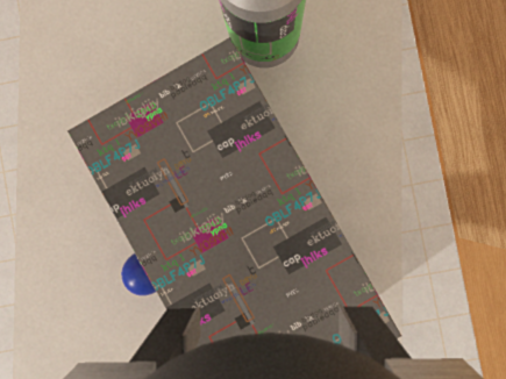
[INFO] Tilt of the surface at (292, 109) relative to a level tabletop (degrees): 0
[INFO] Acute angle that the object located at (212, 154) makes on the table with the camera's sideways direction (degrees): 60
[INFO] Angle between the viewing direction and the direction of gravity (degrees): 4
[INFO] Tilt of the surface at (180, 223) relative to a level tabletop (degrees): 0
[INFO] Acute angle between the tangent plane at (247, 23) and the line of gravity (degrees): 0
